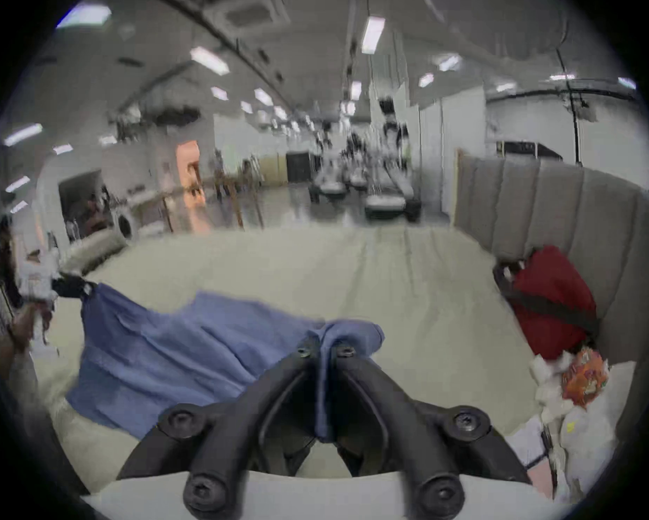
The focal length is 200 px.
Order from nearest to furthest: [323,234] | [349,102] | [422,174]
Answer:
1. [323,234]
2. [422,174]
3. [349,102]

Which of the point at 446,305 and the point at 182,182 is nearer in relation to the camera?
the point at 446,305

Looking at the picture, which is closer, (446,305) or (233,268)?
(446,305)

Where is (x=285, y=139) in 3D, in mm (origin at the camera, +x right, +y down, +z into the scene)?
(-1470, -4487, 6426)

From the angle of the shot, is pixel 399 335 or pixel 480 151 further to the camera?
pixel 480 151

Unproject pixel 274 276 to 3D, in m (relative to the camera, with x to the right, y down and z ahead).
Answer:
(-0.137, 0.047, 0.533)

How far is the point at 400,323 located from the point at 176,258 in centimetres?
86.9

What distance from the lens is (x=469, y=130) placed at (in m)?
1.613

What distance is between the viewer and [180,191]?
1.625 metres

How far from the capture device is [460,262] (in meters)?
0.520

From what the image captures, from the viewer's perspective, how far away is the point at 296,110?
233.16 inches

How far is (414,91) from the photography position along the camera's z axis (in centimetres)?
437.5

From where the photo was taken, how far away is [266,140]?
639.5 centimetres

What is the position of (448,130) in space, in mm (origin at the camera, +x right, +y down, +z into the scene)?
(1760, -1826, 2060)

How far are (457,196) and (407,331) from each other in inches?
29.73

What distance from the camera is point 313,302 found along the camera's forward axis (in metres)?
0.430

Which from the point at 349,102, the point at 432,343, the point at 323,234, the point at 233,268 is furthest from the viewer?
the point at 349,102

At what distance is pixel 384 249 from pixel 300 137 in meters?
7.383

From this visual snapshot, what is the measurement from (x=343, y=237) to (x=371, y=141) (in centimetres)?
167.3

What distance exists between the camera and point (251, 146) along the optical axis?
647.3 cm

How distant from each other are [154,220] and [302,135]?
239.84 inches

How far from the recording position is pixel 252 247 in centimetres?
74.0

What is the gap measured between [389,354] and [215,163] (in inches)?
291.23
